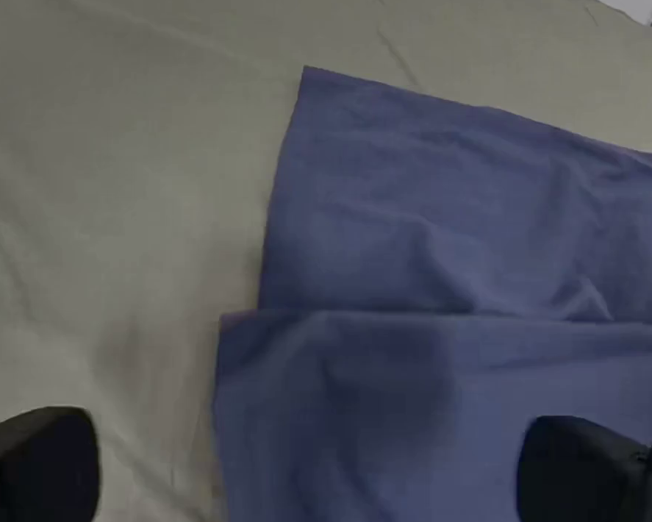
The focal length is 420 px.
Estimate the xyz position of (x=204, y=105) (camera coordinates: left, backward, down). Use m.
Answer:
(0.084, -0.268, -0.107)

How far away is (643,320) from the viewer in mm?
225

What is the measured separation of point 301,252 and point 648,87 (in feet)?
1.91

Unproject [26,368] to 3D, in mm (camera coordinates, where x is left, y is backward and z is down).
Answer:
(143, -164, 55)

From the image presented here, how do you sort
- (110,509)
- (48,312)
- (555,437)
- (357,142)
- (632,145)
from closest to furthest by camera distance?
(555,437), (110,509), (48,312), (357,142), (632,145)

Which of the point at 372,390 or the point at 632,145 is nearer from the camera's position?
the point at 372,390

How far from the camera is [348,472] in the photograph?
0.17 meters

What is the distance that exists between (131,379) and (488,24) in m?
0.52

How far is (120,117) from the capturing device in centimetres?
25.2

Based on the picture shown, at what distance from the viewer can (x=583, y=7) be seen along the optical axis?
23.34 inches

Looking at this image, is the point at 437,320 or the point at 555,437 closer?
the point at 555,437

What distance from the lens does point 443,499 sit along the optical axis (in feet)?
0.54

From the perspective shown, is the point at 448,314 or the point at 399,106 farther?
the point at 399,106

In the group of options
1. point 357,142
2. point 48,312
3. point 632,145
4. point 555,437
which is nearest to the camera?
point 555,437

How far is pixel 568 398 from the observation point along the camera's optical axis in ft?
0.62

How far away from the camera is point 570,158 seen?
0.960ft

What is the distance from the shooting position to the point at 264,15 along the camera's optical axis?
35.1 cm

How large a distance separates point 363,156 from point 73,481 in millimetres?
234

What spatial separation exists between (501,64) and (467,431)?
14.22 inches

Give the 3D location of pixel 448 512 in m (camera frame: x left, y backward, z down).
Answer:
(-0.054, -0.161, 0.113)

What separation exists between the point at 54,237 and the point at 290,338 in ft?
0.47

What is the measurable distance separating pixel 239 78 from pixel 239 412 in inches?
9.33

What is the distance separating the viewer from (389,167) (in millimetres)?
259
